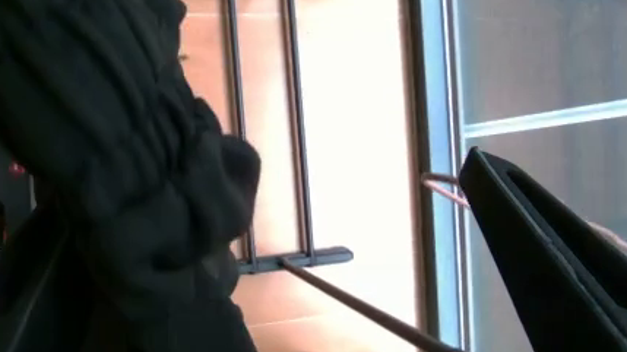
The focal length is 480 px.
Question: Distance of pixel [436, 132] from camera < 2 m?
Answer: Yes

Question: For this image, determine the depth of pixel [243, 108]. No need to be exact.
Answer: 1.2 m

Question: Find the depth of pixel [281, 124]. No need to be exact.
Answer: 1.2 m

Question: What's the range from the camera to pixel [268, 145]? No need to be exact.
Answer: 1.2 m

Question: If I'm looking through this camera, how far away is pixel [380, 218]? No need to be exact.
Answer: 1.3 m

